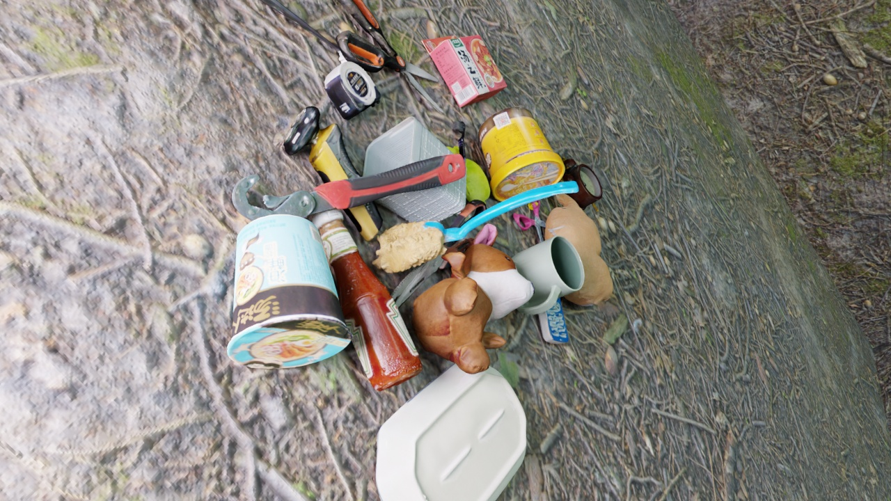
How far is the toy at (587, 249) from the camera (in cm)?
107.8
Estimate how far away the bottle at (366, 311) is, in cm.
69.3
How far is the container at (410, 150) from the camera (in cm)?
82.0
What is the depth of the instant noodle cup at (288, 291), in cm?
59.9
